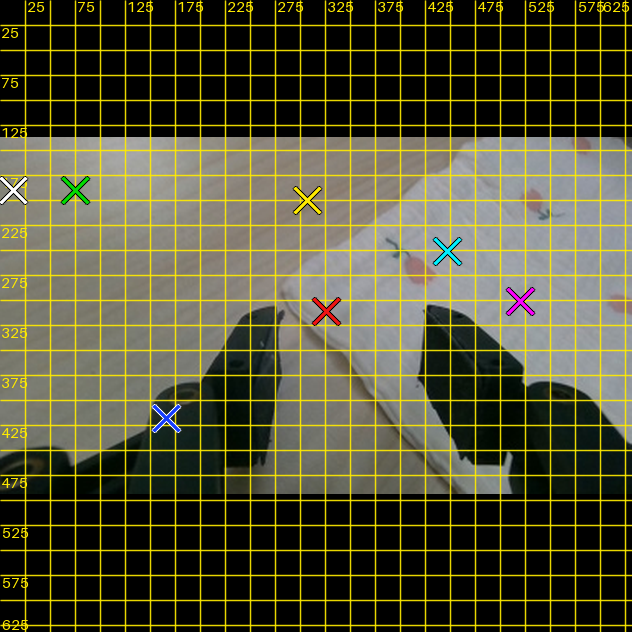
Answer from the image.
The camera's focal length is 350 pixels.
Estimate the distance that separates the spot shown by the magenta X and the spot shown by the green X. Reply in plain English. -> The spot shown by the magenta X and the spot shown by the green X sit about 0.203 m from each other.
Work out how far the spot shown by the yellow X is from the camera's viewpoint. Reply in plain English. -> The depth of the spot shown by the yellow X is 0.171 m.
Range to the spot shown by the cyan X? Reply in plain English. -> From where the picture was taken, the spot shown by the cyan X is about 0.172 m away.
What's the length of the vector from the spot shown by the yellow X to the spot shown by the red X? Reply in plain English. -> The distance from the spot shown by the yellow X to the spot shown by the red X is 0.063 m.
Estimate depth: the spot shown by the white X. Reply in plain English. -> From the lens, the spot shown by the white X is about 0.141 m away.
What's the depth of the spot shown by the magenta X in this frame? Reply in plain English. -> The depth at the spot shown by the magenta X is 0.166 m.
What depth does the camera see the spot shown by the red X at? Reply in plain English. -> Along the camera's viewing axis, the spot shown by the red X is 0.142 m out.
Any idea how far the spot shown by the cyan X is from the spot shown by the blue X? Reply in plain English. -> Between the spot shown by the cyan X and the spot shown by the blue X, the distance is 0.151 m.
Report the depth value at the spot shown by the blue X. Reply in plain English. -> The picture puts the spot shown by the blue X at a depth of 0.062 m.
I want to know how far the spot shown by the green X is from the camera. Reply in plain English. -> Along the camera's viewing axis, the spot shown by the green X is 0.147 m out.
